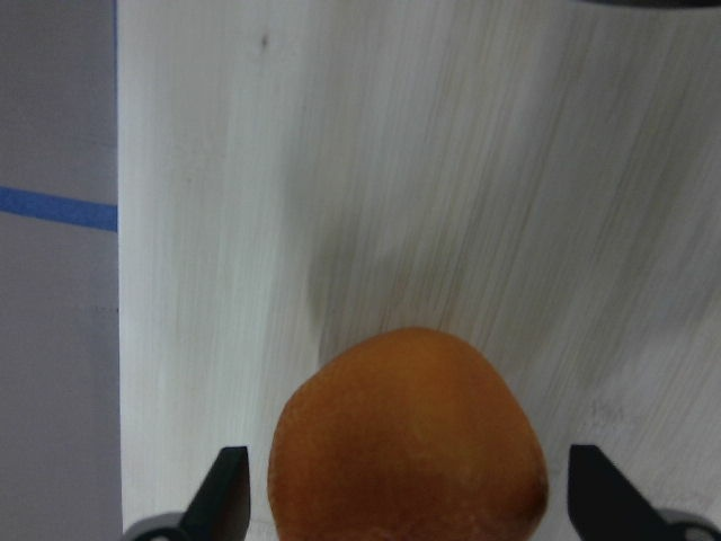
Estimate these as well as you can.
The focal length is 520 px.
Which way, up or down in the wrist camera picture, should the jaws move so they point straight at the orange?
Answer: up
